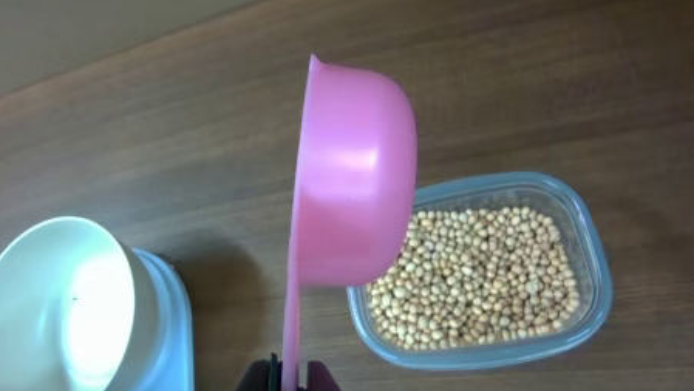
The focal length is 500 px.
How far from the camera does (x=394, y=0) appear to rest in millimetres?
508

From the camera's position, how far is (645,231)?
1.262ft

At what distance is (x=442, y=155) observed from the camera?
17.41 inches

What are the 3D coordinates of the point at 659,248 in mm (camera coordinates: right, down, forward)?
(219, 37, 379)

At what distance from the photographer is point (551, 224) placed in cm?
36.6

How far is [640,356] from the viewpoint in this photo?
0.36 meters

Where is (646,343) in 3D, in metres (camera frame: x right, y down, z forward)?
(0.202, 0.101, 0.361)

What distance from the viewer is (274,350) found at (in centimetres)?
42.2

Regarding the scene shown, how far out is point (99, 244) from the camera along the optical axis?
0.42 m

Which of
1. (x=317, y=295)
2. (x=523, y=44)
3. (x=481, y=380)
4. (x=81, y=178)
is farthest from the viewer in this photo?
(x=81, y=178)

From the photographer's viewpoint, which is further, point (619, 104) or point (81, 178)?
point (81, 178)

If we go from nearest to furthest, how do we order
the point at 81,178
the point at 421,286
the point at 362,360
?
the point at 421,286
the point at 362,360
the point at 81,178

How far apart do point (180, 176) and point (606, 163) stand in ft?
1.26

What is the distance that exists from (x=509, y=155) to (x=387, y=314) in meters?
0.18

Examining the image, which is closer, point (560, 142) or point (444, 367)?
point (444, 367)

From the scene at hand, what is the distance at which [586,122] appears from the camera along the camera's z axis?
16.59 inches

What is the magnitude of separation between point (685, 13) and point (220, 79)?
1.375ft

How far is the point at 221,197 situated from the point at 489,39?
288mm

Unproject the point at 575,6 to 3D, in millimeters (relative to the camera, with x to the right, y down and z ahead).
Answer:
(196, -163, 457)

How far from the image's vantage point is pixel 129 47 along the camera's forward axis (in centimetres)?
58.6

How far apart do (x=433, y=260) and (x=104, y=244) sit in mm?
276

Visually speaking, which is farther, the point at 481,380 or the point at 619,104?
the point at 619,104

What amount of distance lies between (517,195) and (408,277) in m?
0.09
